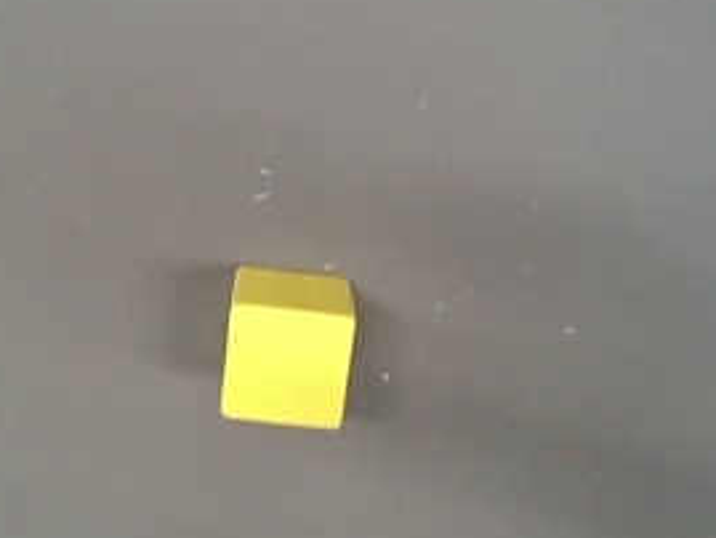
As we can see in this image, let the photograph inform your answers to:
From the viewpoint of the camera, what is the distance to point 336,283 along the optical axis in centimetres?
44.2

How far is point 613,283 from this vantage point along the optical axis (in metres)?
0.457

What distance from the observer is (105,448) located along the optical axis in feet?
1.553

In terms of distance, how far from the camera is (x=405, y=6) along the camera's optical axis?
0.416 metres

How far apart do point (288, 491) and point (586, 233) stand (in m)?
0.179

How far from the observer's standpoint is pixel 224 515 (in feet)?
1.596

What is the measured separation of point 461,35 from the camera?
421 millimetres

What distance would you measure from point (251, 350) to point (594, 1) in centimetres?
19.6

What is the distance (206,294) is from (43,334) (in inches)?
3.00

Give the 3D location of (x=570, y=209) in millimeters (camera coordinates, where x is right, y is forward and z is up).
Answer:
(89, 446, 26)

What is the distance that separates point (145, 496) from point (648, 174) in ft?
0.880

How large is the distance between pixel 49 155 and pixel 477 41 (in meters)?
0.186

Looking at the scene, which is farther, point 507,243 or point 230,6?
point 507,243

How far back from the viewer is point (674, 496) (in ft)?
1.610

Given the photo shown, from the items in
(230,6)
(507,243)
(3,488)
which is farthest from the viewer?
(3,488)

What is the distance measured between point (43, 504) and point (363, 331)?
0.174 metres

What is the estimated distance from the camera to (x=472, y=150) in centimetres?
43.6

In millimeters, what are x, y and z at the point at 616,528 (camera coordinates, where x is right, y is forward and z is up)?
(119, 495, -120)

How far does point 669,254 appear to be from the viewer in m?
0.454

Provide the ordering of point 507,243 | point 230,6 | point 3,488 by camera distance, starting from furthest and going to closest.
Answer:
1. point 3,488
2. point 507,243
3. point 230,6

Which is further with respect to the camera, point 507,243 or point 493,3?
point 507,243

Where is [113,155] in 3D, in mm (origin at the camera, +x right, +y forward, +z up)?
(-105, 430, 48)
